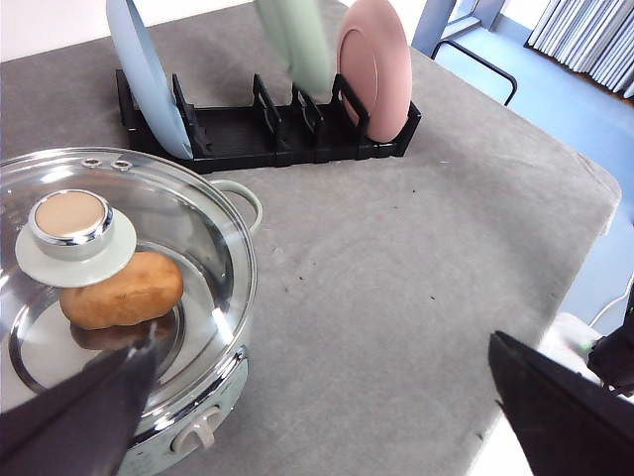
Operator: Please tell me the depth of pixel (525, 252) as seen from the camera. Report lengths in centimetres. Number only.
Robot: 64.8
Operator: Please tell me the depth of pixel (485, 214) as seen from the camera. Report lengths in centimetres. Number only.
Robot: 68.2
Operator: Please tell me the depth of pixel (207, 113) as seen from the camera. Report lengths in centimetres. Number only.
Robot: 67.0
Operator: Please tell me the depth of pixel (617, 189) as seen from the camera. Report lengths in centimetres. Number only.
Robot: 81.2
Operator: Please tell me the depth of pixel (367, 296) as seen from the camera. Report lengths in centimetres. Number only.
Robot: 53.2
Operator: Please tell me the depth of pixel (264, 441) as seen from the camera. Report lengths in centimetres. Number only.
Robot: 40.6
